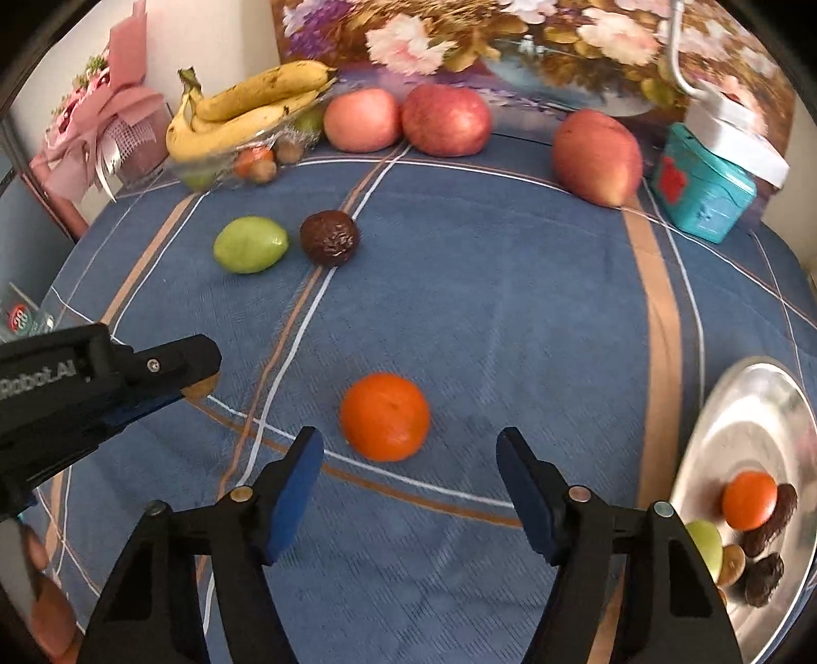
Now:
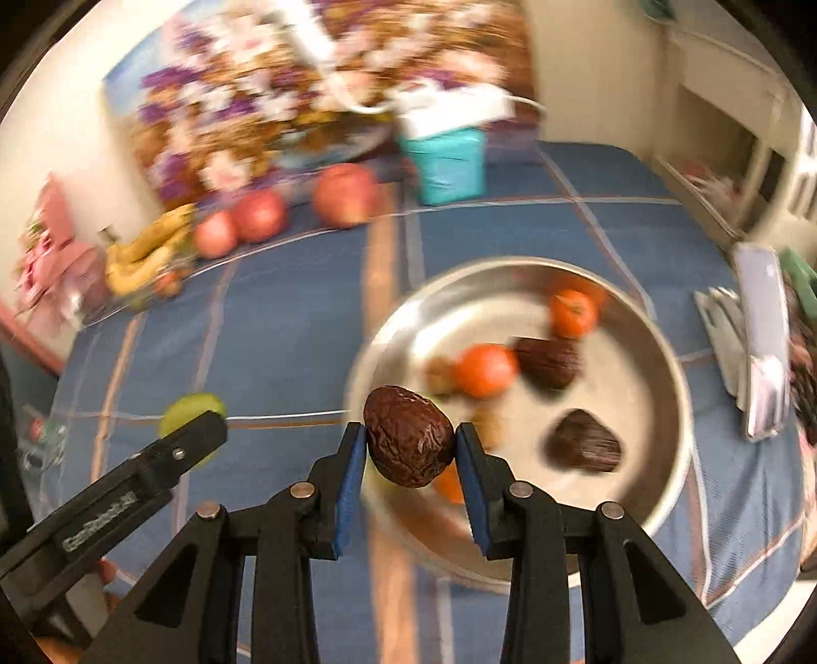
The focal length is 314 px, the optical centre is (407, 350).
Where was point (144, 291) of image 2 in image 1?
[215, 164]
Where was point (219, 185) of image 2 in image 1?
[391, 59]
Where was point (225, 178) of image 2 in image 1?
[405, 54]
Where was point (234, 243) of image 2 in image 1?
[391, 140]
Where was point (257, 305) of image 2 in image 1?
[438, 250]
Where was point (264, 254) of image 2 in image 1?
[444, 174]
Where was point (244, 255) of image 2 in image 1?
[407, 163]
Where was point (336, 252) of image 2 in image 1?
[583, 229]
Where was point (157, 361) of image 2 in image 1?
[205, 275]
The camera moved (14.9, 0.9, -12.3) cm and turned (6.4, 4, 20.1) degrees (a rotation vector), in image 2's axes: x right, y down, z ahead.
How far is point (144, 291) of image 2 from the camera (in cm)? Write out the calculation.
In image 1: (215, 164)
Lens distortion: too large to triangulate
Depth by eye ~ 34.4 cm
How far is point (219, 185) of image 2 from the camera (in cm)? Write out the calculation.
In image 1: (391, 59)
Lens distortion: too large to triangulate
Depth by eye ~ 35.4 cm
